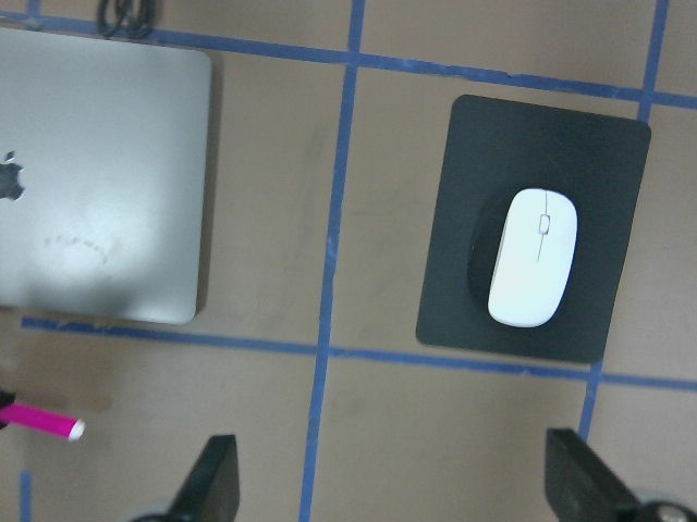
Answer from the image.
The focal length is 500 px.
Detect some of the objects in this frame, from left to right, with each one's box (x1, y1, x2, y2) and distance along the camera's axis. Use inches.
1. silver laptop: [0, 28, 211, 323], 15.4 in
2. black cable: [96, 0, 156, 39], 15.1 in
3. black mouse pad: [416, 96, 650, 363], 16.0 in
4. white computer mouse: [488, 188, 577, 327], 15.6 in

